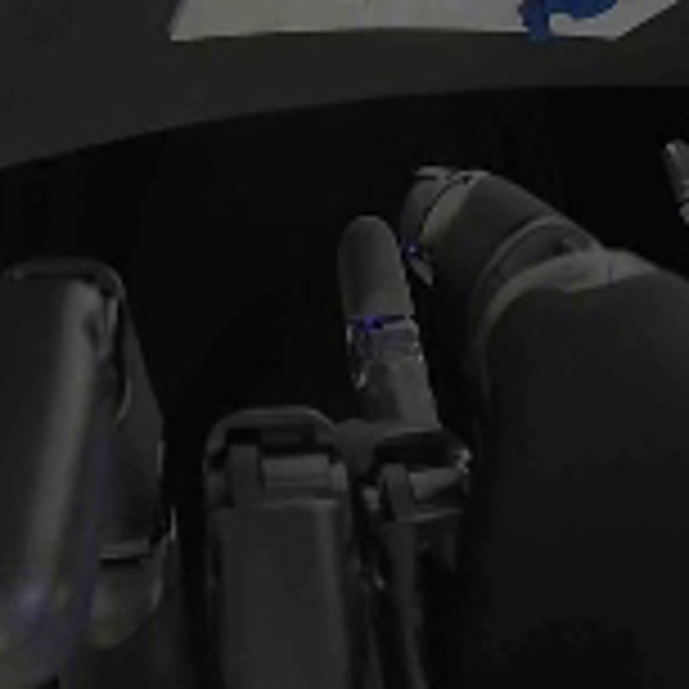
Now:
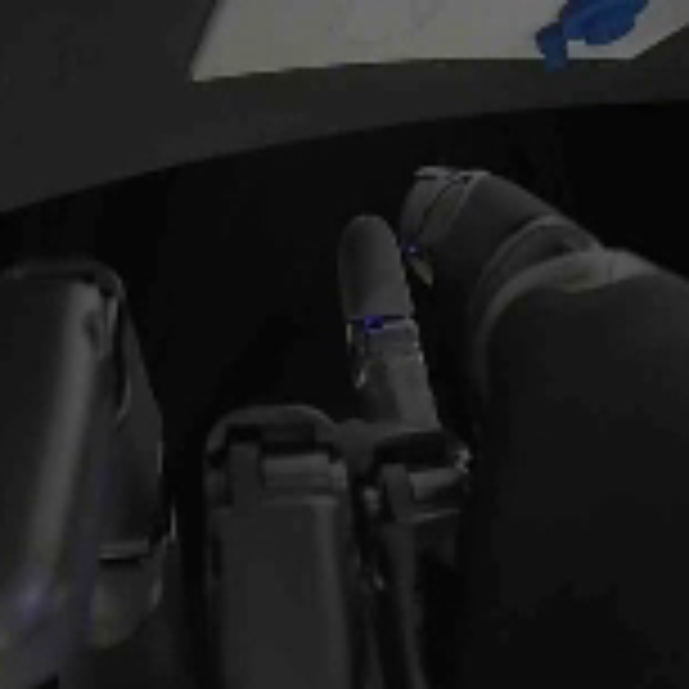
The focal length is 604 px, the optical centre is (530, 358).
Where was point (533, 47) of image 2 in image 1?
[516, 19]
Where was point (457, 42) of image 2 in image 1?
[438, 11]
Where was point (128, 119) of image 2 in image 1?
[108, 79]
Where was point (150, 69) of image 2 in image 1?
[131, 28]
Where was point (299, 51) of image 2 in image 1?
[279, 14]
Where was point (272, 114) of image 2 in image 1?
[253, 80]
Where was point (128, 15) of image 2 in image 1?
out of view
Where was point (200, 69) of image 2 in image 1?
[179, 29]
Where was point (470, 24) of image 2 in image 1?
out of view
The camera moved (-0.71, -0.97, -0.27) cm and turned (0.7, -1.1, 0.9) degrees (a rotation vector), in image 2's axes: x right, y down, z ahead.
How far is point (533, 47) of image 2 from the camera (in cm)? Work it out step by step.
Same point in image 1: (516, 19)
Lens distortion: too large to triangulate
Depth by eye ≈ 40.2 cm
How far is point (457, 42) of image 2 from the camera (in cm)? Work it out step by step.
Same point in image 1: (438, 11)
Lens distortion: too large to triangulate
Depth by eye ≈ 34.5 cm
